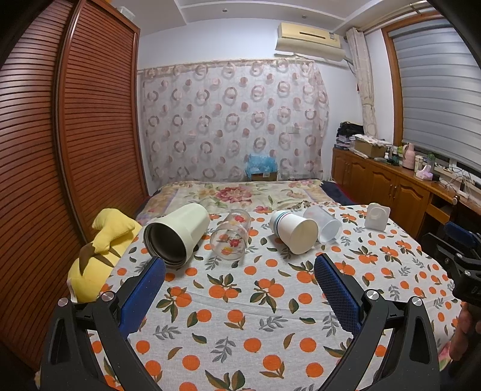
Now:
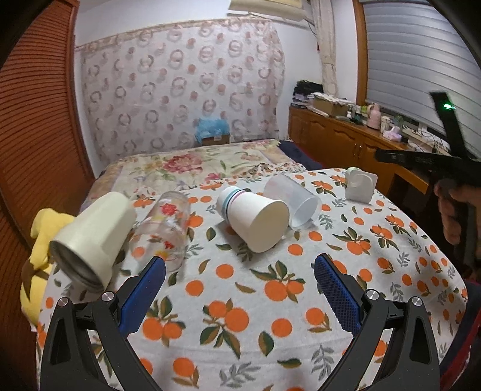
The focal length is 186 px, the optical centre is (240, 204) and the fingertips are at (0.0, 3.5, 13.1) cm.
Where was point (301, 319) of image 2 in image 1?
[318, 295]
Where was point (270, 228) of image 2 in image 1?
[305, 237]
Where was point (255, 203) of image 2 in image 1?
[296, 219]
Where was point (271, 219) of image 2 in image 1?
[305, 232]
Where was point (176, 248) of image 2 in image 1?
[239, 246]
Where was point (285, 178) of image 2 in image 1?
[320, 209]
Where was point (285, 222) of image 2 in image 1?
[314, 236]
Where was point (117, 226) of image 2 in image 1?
[200, 224]
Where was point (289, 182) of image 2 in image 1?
[323, 212]
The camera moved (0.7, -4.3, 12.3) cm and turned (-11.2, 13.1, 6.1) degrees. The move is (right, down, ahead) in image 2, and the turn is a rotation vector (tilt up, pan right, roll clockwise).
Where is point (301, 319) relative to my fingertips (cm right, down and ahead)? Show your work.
Same point in image 1: (318, 295)
Lens distortion: too large to triangulate
Depth ≈ 15.8 cm
Right of the camera ≈ 6.3 cm
Down from the camera ≈ 11.9 cm
Offset = (right, down, depth) - fingertips = (6.3, 11.9, 15.8) - (0.0, 3.5, 13.1) = (6.3, 8.4, 2.7) cm
Would closing now pinch that exact spot? no
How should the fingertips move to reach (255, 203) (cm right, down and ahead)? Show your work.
Same point in image 1: (296, 219)
Lens distortion: small
Corrected for the turn = (296, 219) rotated by (11.2, -13.1, -6.1) degrees = (251, 179)
Parallax in y = 179 - 203 = -24 px
Pixels from centre = 179 - 204 = -25 px
Depth = (focal length · move down - pixels from centre · move ahead) / parallax = (186 · (-4.3) - (-25) · 12.3) / (-24) = (-799.8 - (-307.5)) / (-24) = -492.3 / (-24) = 20.5 cm
Right of the camera = (x - centre x) · depth / focal length = (255 - 240) · 20.5 / 186 = 1.7 cm
Down from the camera = (y - centre y) · depth / focal length = (203 - 204) · 20.5 / 186 = -0.1 cm
Offset = (right, down, depth) - fingertips = (1.7, -0.1, 20.5) - (0.0, 3.5, 13.1) = (1.7, -3.6, 7.4) cm
Would closing now pinch that exact spot? no
